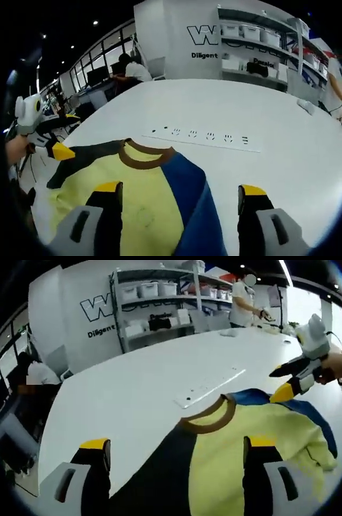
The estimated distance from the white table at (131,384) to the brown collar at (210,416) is 27.7 centimeters.
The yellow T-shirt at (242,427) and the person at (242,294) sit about 167.1 centimeters from each other.
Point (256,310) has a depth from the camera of 96.6 centimeters.
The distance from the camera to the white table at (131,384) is 40.3 centimeters.
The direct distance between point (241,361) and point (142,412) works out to 42.9 centimeters.
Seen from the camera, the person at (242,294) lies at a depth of 101.6 centimeters.
